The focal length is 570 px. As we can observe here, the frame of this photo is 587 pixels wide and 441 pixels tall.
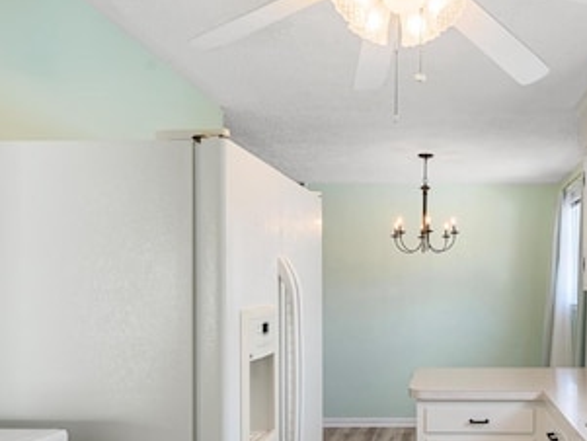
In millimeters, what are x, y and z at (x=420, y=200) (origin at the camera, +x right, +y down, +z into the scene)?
(1298, -201, 5650)

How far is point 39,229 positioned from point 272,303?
0.60m

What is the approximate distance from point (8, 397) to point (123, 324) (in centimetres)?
31

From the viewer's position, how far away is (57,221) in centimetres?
143

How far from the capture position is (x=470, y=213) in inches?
217

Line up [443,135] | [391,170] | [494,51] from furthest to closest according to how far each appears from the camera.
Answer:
[391,170], [443,135], [494,51]

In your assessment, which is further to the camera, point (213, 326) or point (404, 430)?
point (404, 430)

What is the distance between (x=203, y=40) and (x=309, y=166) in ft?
10.8

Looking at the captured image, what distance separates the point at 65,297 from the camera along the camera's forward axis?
1.41 m

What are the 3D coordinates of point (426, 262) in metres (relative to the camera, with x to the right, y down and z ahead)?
(1.33, 0.42, 5.50)

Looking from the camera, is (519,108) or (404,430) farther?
(404,430)

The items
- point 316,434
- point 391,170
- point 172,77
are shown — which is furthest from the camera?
point 391,170

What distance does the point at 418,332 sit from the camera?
5447 millimetres

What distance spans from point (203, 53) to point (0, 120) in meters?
1.02

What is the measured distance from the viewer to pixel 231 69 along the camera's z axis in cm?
282

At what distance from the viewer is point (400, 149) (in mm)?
4203

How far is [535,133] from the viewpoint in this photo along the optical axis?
361 cm

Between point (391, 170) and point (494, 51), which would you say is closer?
point (494, 51)

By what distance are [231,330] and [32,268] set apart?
1.56ft

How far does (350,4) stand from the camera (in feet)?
5.09

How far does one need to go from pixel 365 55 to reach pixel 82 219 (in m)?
0.92

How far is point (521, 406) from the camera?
7.77ft

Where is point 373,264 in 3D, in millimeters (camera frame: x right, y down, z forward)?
(818, 445, 5601)
